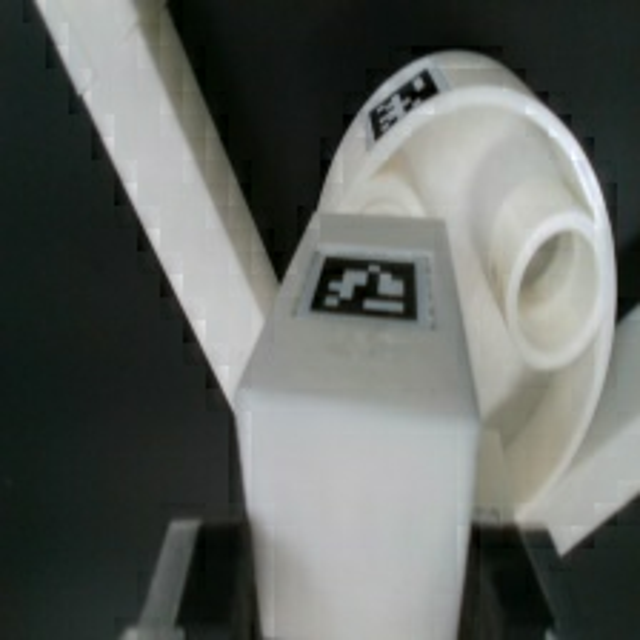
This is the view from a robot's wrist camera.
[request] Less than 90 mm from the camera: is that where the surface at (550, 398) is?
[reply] No.
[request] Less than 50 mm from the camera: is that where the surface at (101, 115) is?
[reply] No.
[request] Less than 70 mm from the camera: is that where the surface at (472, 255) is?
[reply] No.
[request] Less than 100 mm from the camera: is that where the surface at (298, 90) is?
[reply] No.
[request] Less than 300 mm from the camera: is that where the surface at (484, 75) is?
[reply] Yes.
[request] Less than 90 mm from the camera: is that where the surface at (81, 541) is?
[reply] No.
